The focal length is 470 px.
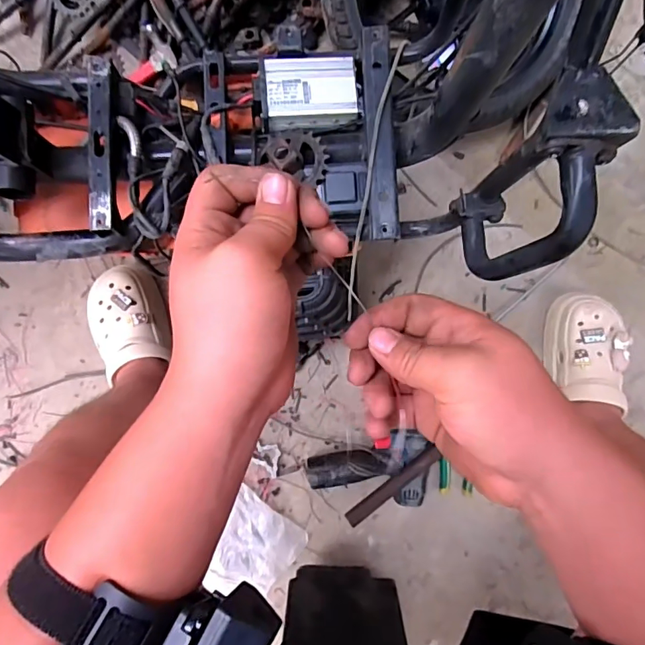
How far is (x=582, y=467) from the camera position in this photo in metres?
0.214

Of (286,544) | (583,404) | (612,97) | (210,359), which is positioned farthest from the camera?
(286,544)

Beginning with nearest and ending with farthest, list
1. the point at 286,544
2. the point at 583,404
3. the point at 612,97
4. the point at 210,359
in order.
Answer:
1. the point at 210,359
2. the point at 612,97
3. the point at 583,404
4. the point at 286,544

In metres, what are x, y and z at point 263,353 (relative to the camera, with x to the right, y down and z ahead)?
(-0.027, 0.014, 0.214)

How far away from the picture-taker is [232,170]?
24.5cm

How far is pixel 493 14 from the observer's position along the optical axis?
12.55 inches

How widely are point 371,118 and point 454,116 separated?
0.094 metres

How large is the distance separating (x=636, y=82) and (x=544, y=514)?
2.747ft

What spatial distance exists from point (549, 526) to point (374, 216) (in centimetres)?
34.6

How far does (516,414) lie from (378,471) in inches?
22.17

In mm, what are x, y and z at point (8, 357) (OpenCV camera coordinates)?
(-549, 62, 820)

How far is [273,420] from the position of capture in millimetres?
794

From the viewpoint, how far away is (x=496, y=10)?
31.4 cm

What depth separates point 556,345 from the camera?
74.9 centimetres

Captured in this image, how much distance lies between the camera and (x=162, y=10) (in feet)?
2.484

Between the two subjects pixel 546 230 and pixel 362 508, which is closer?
pixel 362 508

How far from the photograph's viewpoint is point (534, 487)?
22.7 centimetres

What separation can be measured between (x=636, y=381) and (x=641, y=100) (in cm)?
46.7

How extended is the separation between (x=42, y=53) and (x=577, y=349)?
40.49 inches

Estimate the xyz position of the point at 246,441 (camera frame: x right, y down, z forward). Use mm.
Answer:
(-37, 59, 231)

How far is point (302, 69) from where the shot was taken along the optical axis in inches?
20.49

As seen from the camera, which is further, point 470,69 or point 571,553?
point 470,69

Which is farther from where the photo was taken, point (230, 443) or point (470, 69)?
point (470, 69)
